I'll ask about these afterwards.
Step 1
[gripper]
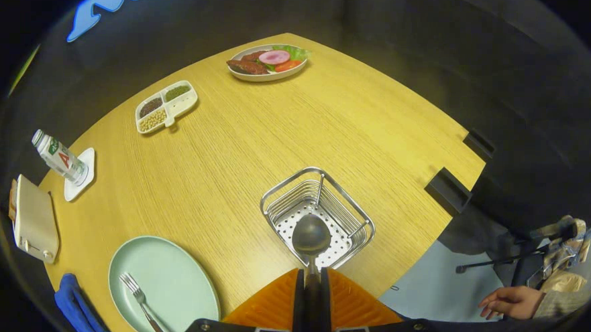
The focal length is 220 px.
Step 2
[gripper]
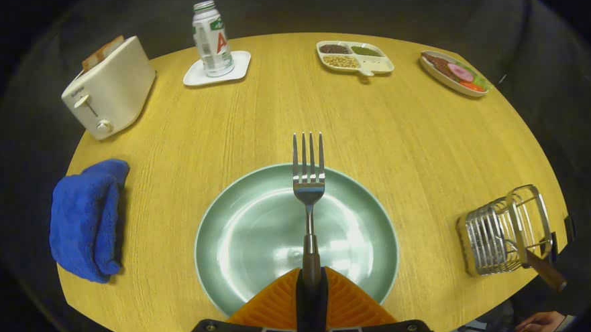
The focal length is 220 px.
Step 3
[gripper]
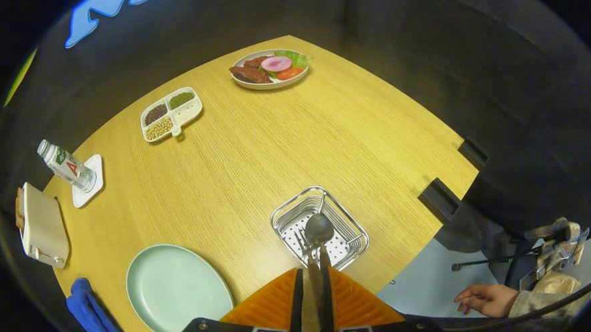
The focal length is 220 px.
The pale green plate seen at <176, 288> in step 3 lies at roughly 25.3 cm from the camera.
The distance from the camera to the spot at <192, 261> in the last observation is 27.6 cm.
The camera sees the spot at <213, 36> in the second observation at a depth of 27.5 cm.
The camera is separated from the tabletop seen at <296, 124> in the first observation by 40.3 cm.
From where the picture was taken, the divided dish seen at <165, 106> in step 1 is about 43.7 cm away.
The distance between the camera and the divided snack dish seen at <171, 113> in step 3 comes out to 46.1 cm.
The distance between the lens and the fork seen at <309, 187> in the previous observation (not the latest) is 15.7 cm.
